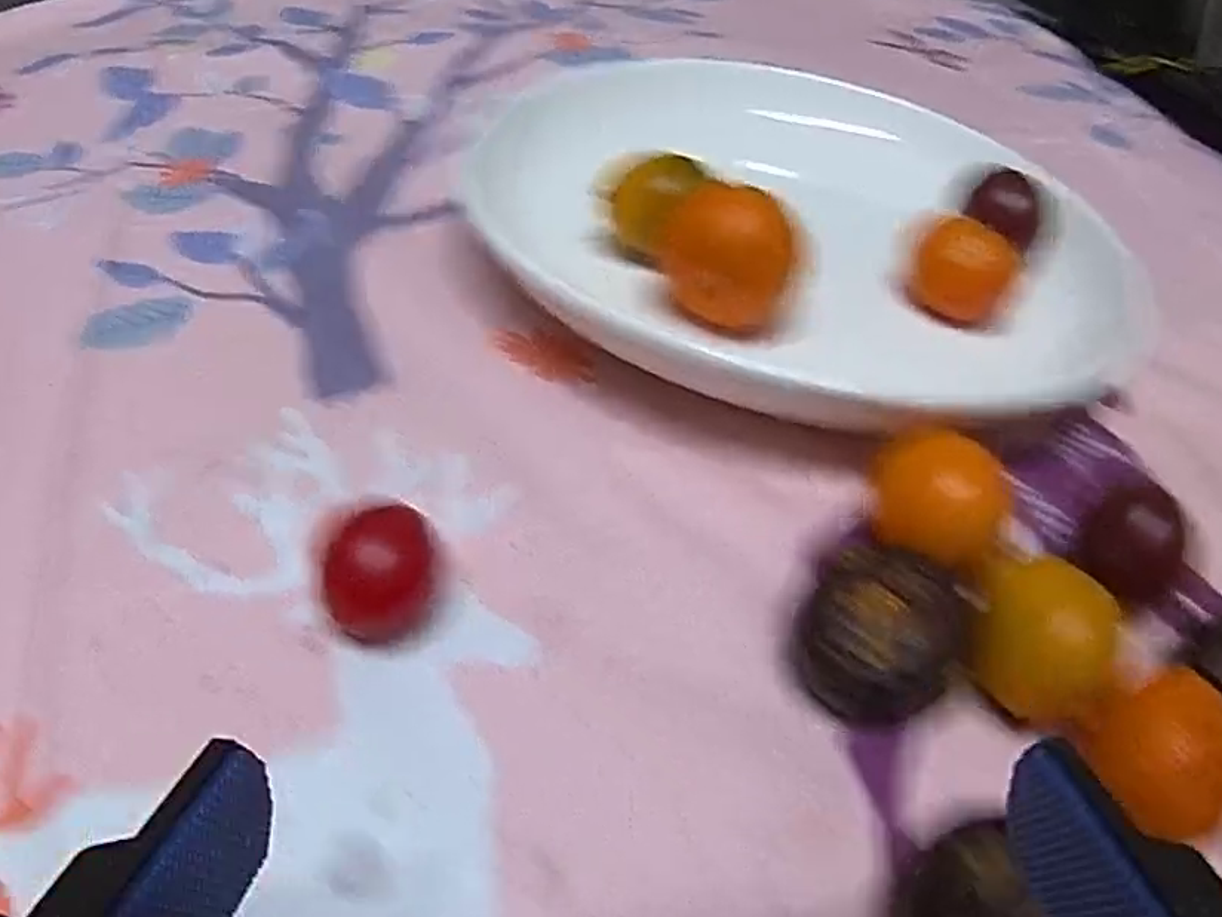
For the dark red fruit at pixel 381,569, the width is 26 mm.
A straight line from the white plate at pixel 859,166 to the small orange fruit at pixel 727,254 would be 165 mm long.
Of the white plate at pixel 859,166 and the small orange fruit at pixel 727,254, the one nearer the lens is the small orange fruit.
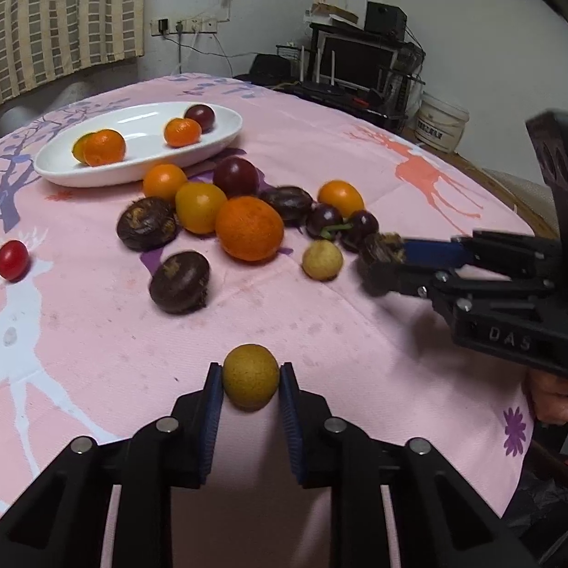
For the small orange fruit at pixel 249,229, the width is 43 mm.
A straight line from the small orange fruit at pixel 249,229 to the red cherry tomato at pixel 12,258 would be 176 mm long.
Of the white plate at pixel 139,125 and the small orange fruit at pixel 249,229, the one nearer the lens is the small orange fruit.
